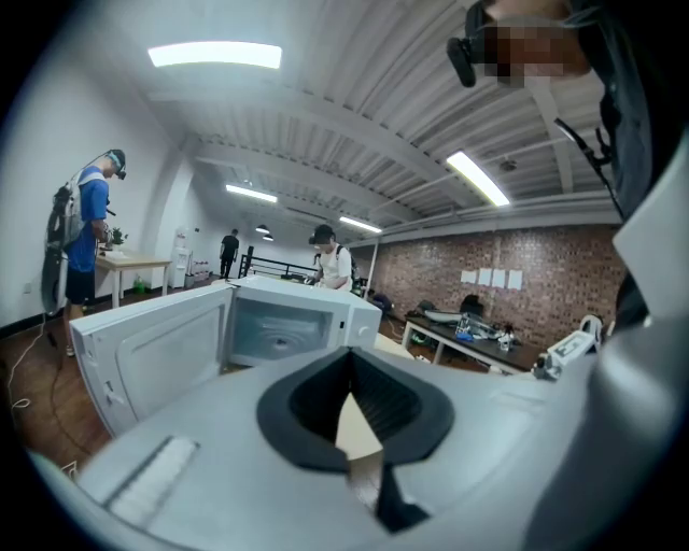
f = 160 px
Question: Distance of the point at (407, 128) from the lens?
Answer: Maybe 1528mm.

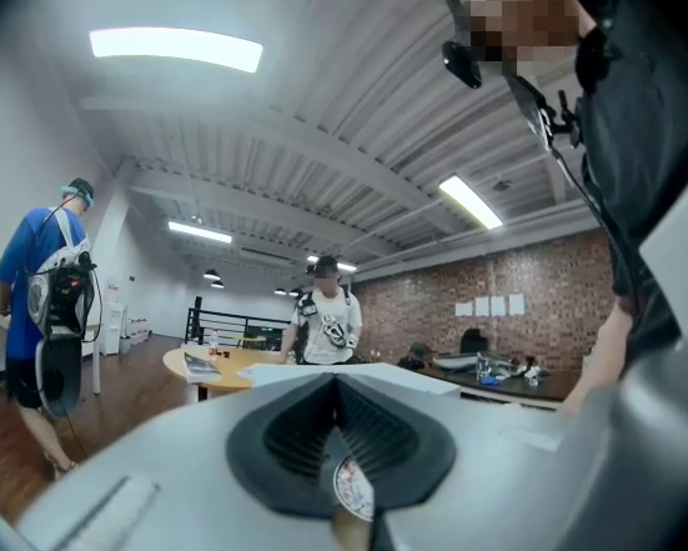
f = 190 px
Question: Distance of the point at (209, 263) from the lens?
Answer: Maybe 4282mm.

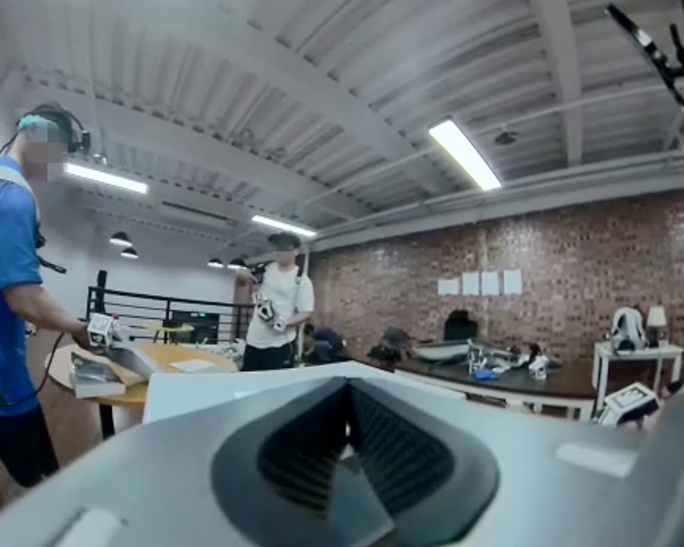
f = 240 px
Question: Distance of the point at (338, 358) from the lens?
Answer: Maybe 4135mm.

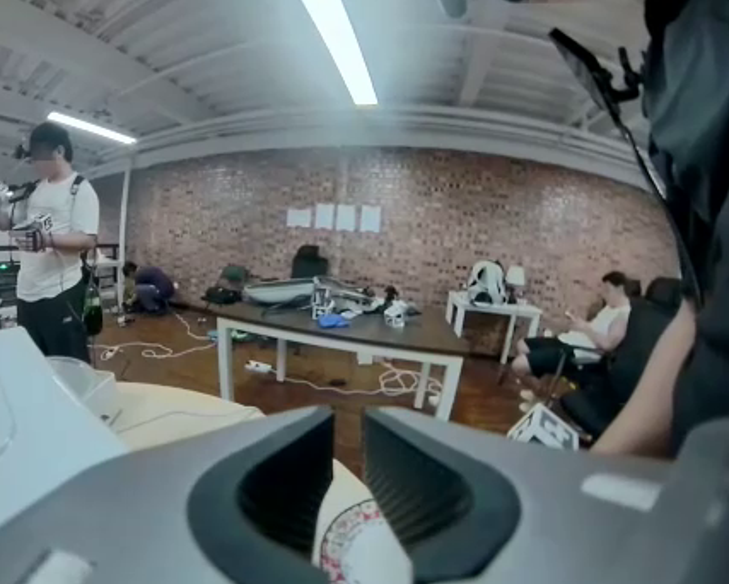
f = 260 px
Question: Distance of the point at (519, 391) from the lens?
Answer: Maybe 2116mm.

